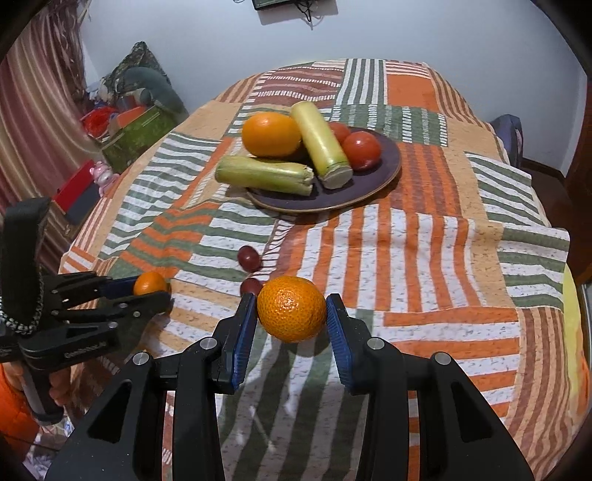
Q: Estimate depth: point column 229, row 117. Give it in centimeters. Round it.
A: 43
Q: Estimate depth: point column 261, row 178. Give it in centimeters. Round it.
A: 23
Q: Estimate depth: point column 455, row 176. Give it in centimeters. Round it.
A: 20
